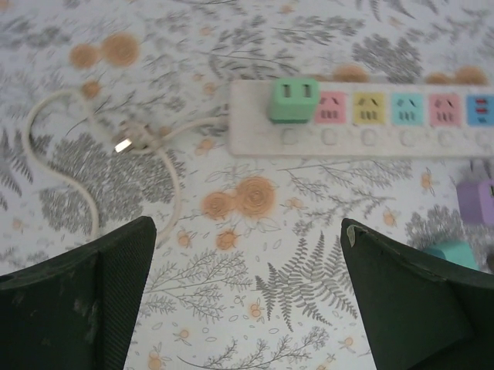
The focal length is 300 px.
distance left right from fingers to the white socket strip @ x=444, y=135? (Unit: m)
Right 0.209 m

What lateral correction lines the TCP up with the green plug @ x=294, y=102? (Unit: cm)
Right 4.0 cm

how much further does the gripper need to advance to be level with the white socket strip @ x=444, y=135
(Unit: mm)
166 mm

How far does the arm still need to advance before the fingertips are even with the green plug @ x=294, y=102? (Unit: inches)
5.6 in

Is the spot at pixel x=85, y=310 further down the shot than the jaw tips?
Yes

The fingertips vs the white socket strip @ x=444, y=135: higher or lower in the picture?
Lower

